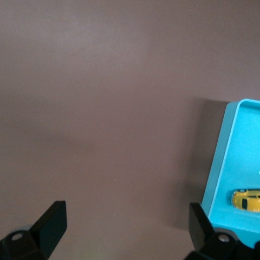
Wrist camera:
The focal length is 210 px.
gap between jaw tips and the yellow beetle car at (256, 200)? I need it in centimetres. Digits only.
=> 40.5
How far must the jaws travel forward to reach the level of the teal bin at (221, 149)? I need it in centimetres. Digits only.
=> 22.9
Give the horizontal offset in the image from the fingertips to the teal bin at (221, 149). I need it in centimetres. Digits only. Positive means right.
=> +16.0
